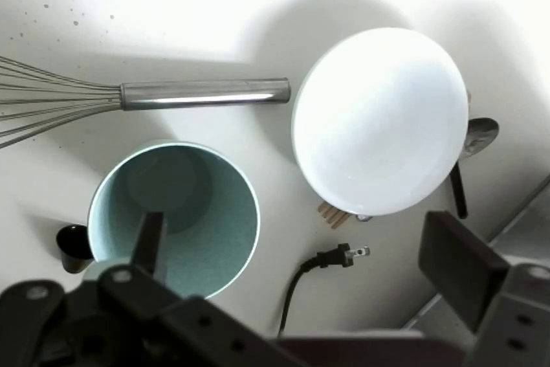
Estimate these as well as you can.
Prompt: distance the plug located at (x=340, y=255) and the whisk located at (x=136, y=97)
Use cm. Reply in plain English.
Response: Straight-line distance, the plug to the whisk: 21.3 cm.

Prompt: How much is the width of the white dish (cm)? Reply in plain English.
Response: The breadth of the white dish is about 13.7 cm.

Prompt: The white dish located at (x=382, y=122) to the counter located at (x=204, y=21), how far (cm)? Reply in plain English.
Response: The white dish and the counter are 15.6 cm apart.

